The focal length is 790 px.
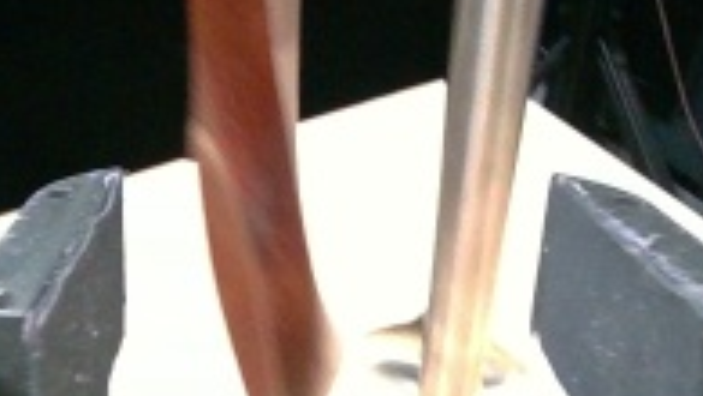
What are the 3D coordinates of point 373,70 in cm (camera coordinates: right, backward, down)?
(3.7, -149.8, -24.4)

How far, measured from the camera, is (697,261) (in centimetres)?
8.3

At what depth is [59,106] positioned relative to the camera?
3.936ft

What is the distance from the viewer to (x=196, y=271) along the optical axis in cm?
51.8

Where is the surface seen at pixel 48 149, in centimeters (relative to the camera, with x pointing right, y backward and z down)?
(-49.6, -123.2, -8.0)

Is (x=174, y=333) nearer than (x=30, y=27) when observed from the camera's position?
Yes

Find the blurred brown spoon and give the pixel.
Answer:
(250, 99)

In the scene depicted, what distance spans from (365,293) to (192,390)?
12.7cm

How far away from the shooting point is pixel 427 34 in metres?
1.51

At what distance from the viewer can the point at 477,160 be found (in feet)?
0.59

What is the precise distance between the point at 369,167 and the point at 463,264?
0.41m

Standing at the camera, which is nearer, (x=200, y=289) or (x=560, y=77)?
(x=200, y=289)

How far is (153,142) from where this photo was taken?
1321 mm

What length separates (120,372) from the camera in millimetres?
451

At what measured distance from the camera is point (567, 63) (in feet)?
5.28

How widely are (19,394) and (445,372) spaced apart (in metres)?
0.17

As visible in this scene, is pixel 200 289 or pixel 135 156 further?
pixel 135 156

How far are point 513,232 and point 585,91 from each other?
45.26 inches
